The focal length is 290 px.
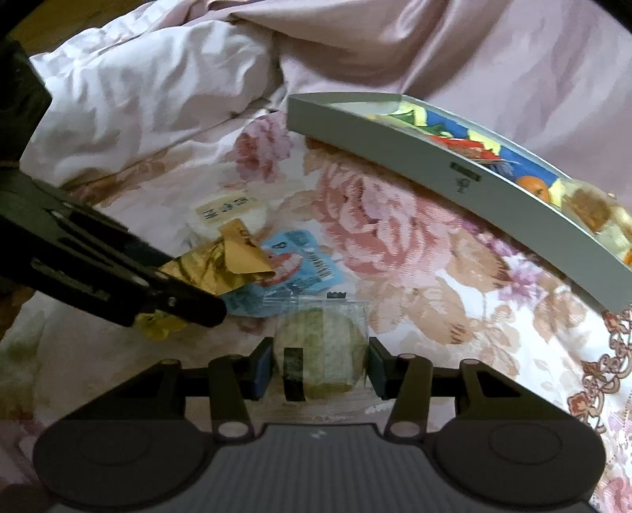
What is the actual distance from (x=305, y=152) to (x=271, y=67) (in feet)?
0.701

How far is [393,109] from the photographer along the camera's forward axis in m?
0.387

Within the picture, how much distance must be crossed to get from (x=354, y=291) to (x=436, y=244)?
0.263 feet

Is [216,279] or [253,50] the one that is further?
[253,50]

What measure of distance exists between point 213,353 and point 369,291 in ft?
0.390

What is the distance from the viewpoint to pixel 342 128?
8.77 inches

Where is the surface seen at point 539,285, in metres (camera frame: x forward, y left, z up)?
(0.177, -0.168, -0.009)

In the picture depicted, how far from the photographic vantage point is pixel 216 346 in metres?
0.174

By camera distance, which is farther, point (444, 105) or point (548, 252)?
point (444, 105)

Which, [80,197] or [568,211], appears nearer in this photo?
[568,211]

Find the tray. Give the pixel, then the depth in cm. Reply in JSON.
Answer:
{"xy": [435, 166], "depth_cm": 18.7}

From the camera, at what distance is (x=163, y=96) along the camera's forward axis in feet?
0.871

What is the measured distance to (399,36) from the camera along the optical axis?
0.305m

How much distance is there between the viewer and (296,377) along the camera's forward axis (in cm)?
12.3

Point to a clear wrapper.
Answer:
(320, 351)

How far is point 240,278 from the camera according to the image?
16.6 cm

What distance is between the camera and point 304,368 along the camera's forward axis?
4.91 inches

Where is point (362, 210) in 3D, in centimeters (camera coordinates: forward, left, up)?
(26.0, -3.8, 5.8)

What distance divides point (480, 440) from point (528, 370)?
182 millimetres
